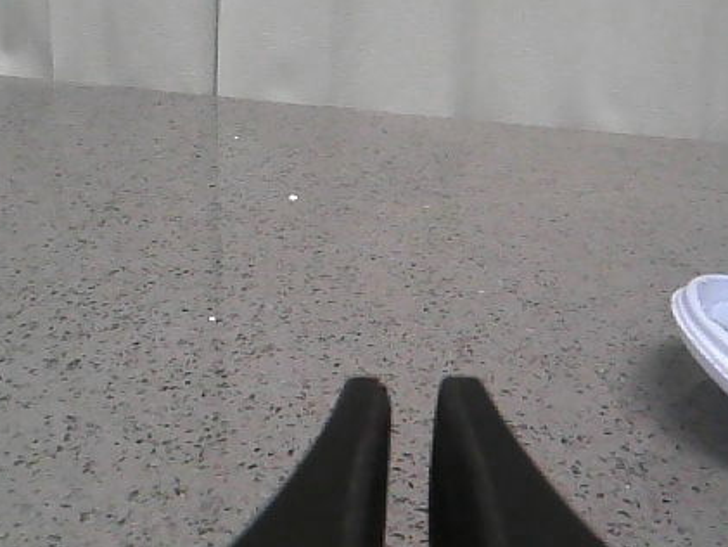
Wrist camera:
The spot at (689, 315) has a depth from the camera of 28 centimetres.
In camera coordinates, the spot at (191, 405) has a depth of 29 centimetres.
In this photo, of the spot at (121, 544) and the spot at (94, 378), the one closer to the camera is the spot at (121, 544).
